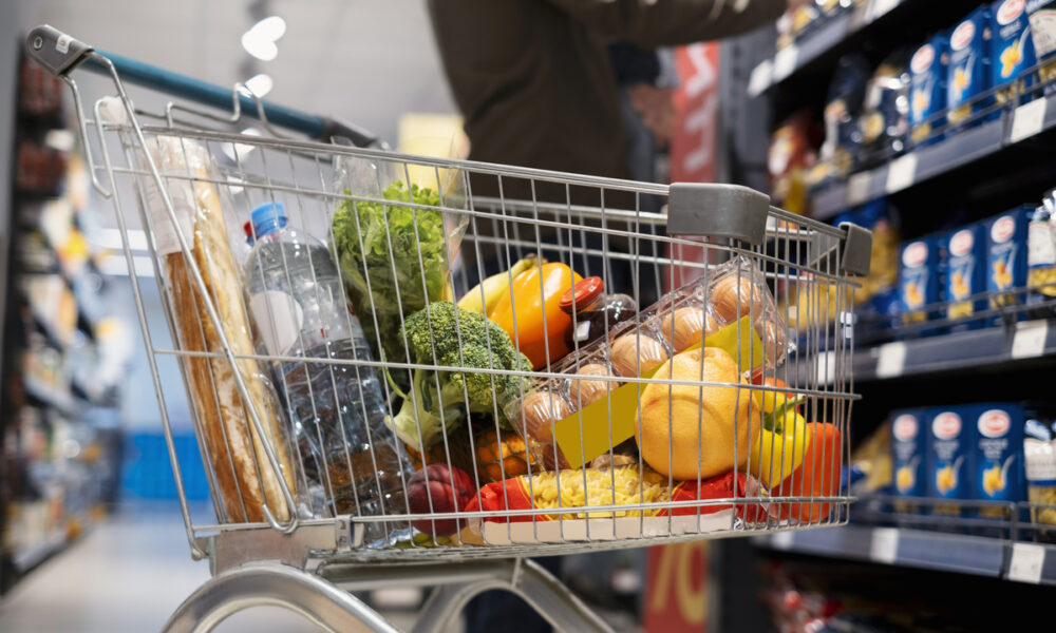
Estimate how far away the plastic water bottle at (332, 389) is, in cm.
97.7
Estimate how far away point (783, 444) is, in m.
0.942
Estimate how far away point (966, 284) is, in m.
1.729
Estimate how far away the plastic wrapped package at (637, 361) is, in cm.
95.8
